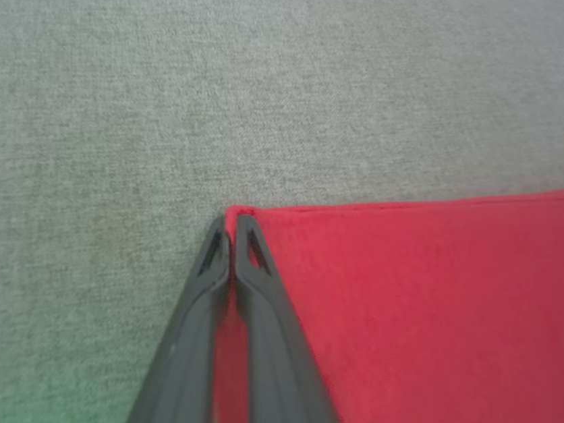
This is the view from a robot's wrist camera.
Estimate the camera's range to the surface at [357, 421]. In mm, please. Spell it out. ninety-two millimetres
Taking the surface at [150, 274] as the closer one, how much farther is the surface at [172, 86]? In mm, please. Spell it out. twenty-two millimetres
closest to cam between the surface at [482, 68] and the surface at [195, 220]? the surface at [195, 220]
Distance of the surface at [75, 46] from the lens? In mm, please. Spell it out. one hundred three millimetres
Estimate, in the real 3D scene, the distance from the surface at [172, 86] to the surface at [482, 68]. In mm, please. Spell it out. one hundred fifty-one millimetres
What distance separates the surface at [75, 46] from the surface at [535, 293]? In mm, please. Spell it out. one hundred eighty-five millimetres
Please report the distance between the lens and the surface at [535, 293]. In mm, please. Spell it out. one hundred twenty-seven millimetres
